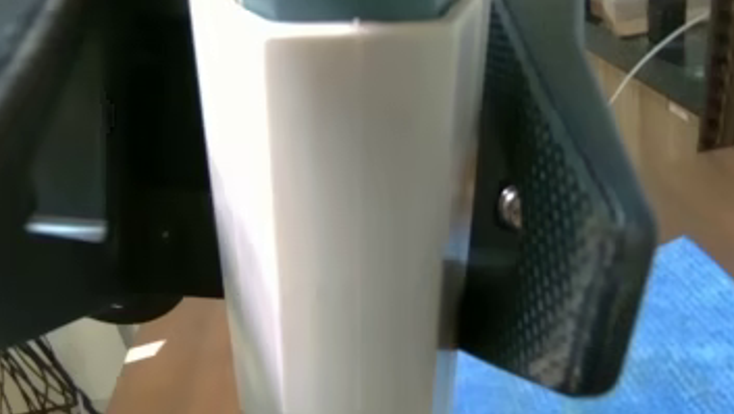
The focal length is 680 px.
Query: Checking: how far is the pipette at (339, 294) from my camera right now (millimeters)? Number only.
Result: 59
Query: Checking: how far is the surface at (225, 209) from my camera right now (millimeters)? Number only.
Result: 62
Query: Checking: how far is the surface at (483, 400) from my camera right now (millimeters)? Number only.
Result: 564
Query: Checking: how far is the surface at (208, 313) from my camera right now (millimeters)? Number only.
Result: 789
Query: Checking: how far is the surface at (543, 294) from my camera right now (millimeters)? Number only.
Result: 67
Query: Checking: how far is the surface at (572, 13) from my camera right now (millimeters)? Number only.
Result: 94
